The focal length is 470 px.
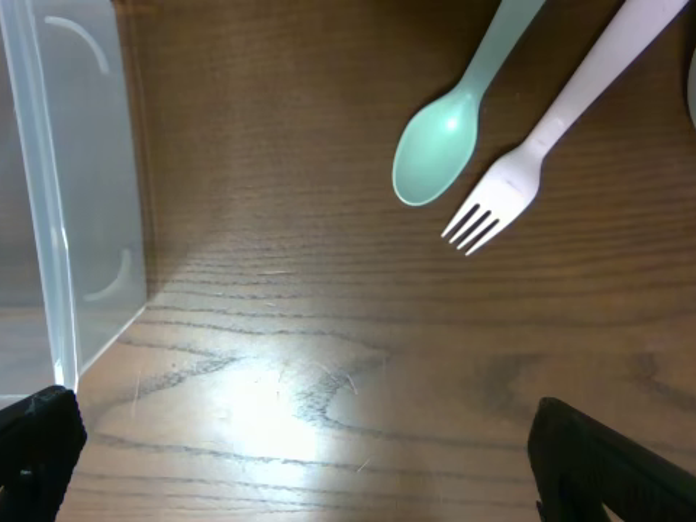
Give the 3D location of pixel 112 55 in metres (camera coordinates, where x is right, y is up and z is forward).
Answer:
(-0.117, 0.102, 0.221)

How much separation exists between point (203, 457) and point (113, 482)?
0.061 meters

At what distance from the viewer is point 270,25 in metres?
0.220

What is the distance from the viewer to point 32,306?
0.812 ft

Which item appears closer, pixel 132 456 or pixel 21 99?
pixel 21 99

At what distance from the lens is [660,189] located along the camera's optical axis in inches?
9.45

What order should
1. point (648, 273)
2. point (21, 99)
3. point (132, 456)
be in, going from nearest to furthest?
point (21, 99) < point (648, 273) < point (132, 456)

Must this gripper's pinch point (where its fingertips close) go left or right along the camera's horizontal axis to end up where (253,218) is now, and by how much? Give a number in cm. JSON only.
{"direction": "left", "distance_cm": 3.9}

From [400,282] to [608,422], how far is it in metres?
0.136

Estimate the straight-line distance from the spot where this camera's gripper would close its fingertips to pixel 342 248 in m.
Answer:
0.155

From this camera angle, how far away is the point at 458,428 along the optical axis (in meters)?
0.267

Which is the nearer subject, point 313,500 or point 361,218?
point 361,218

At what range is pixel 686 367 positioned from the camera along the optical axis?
0.260 meters

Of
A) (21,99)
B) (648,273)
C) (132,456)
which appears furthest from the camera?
(132,456)

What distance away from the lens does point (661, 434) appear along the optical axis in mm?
268

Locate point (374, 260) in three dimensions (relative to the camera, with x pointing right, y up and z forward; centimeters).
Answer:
(1.3, 0.0, 24.6)

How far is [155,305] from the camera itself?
249 mm

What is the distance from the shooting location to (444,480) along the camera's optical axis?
274 millimetres

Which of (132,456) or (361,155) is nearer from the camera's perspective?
(361,155)

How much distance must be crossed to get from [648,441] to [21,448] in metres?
0.298

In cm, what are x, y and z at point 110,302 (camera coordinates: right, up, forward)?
(-13.1, -2.3, 24.8)

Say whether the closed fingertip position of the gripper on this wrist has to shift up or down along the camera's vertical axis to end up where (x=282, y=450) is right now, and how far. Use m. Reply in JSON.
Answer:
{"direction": "down", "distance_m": 0.075}

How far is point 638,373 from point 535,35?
0.585 feet

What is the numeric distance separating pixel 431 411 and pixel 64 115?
9.86 inches

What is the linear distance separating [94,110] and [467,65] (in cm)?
18.5

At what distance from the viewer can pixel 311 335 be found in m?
0.254

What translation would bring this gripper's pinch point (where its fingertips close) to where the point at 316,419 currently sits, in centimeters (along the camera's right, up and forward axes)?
(-0.8, -5.5, 17.0)
